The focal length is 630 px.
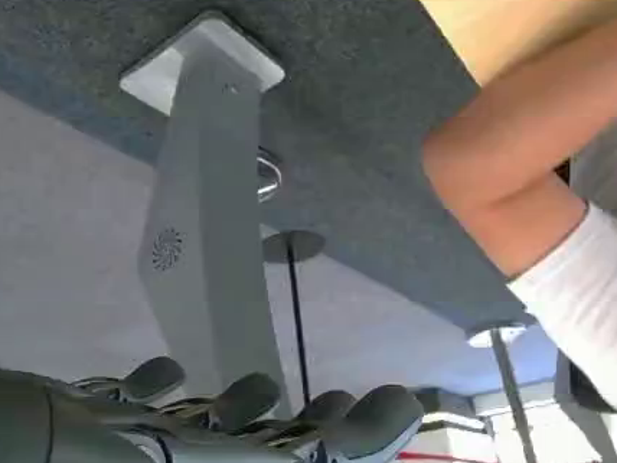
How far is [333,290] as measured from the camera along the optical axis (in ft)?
10.415

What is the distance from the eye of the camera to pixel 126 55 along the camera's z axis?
59.16 inches

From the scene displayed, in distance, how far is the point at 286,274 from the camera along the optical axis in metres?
2.888

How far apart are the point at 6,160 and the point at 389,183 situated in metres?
1.283

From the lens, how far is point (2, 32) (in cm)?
137.8

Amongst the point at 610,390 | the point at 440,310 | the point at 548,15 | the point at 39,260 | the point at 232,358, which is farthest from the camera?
the point at 440,310

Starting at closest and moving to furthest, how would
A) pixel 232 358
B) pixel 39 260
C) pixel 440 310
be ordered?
pixel 232 358 → pixel 39 260 → pixel 440 310

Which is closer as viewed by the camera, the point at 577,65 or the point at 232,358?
the point at 577,65

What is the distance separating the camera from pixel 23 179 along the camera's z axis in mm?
1919

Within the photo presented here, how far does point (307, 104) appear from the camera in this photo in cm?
179.0

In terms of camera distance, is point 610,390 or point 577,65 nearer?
point 577,65

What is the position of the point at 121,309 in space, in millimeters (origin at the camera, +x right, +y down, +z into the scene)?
(-950, 396, 3073)

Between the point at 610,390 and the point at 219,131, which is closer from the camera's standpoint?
the point at 610,390

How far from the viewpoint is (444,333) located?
4.163 meters

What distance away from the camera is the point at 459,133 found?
0.550 metres

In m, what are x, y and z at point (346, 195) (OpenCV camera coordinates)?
(0.131, -0.128, 2.299)

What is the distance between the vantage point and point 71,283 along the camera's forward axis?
2701 mm

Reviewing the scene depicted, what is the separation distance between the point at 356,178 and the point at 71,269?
1.270 m

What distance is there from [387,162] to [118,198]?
36.00 inches

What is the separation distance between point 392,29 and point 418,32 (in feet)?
0.236

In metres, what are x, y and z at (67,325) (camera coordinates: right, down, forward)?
(-1.289, 0.500, 3.186)

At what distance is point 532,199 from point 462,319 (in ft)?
11.278

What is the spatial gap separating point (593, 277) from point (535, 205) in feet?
0.301
